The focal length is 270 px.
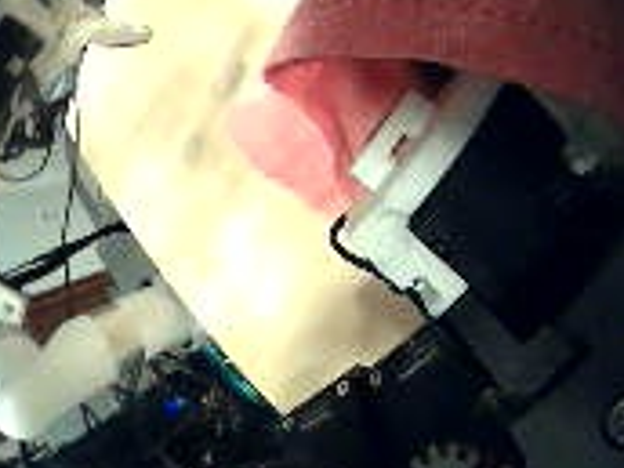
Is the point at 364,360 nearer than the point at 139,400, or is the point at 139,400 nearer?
the point at 364,360

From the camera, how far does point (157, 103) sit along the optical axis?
0.883 ft

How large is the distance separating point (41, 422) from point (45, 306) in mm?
1384

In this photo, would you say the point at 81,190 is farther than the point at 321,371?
Yes

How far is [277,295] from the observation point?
27.3 cm

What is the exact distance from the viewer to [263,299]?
0.922 feet

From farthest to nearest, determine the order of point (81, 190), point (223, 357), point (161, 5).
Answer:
1. point (81, 190)
2. point (223, 357)
3. point (161, 5)

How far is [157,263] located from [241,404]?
0.28 meters

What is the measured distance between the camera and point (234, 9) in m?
0.21

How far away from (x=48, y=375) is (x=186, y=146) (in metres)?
0.29

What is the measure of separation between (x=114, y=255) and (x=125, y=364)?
0.54 metres

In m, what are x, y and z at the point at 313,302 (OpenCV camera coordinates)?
(0.003, 0.066, 0.259)

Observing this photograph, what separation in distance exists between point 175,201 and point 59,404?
26.8cm

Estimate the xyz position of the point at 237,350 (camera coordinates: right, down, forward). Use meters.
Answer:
(-0.087, 0.145, 0.316)

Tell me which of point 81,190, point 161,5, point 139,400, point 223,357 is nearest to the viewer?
point 161,5

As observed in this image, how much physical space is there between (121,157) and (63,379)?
0.976 feet

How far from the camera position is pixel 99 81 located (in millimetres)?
302

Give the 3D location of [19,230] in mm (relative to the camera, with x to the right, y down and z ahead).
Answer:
(-1725, 1, 1047)

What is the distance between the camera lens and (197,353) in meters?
0.45

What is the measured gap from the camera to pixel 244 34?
213 millimetres

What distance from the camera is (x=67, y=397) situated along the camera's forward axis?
0.605 feet

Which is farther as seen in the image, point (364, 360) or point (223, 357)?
point (223, 357)

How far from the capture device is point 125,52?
26.9 centimetres
